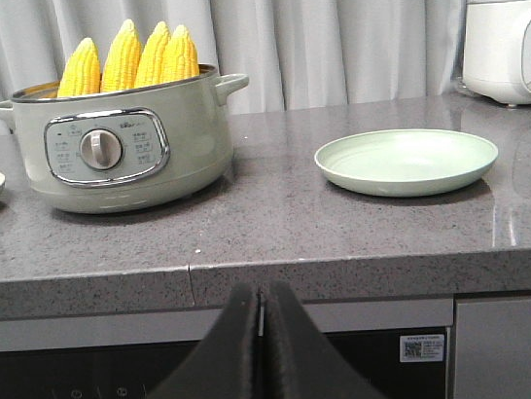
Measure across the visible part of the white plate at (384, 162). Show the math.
Actual size ≈ 19.4 cm
Edges: (316, 162), (493, 162)
Apparent size = 493 - 316 = 177 px
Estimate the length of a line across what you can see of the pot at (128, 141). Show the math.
Actual size ≈ 22.8 cm
Edges: (21, 154), (228, 130)
Apparent size = sqrt((228 - 21)^2 + (154 - 130)^2) = 208 px
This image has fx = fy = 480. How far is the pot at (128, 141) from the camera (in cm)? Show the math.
Depth = focal length * actual size / apparent size = 480 * 22.8 / 208 = 52.6 cm
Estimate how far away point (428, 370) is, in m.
0.472
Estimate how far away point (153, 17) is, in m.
0.979
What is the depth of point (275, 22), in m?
0.975
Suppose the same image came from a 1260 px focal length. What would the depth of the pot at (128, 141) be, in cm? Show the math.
Depth = focal length * actual size / apparent size = 1260 * 22.8 / 208 = 138.1 cm
